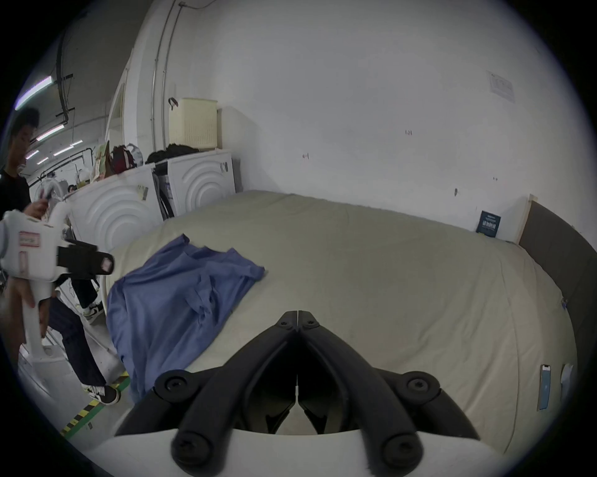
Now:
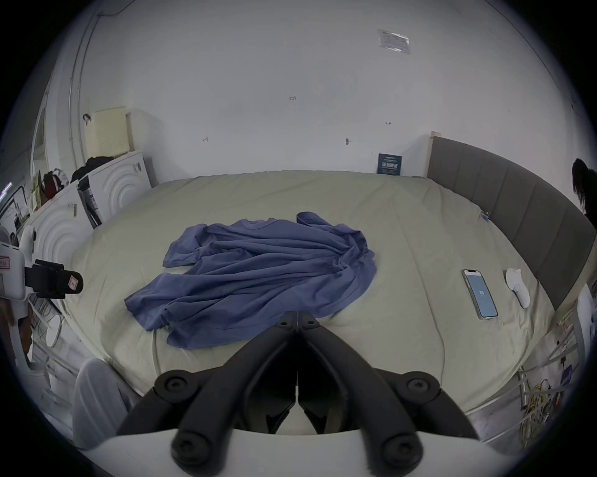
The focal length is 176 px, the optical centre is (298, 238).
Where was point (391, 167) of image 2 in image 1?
[490, 227]
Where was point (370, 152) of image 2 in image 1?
[474, 207]
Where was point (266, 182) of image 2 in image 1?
[378, 225]
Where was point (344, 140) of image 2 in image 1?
[452, 191]
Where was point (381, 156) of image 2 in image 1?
[483, 213]
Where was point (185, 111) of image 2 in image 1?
[286, 120]
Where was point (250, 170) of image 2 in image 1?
[349, 200]
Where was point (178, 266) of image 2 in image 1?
hidden
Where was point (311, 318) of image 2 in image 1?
on the gripper
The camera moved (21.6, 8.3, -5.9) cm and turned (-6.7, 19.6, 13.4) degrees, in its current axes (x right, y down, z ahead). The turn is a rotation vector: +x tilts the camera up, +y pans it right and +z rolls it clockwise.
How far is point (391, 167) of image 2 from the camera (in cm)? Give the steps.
Match in image 1: (490, 227)
Lens distortion: too large to triangulate
Depth by eye: about 105.7 cm
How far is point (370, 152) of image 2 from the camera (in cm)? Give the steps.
Match in image 1: (474, 207)
Lens distortion: too large to triangulate
Depth by eye: about 102.4 cm
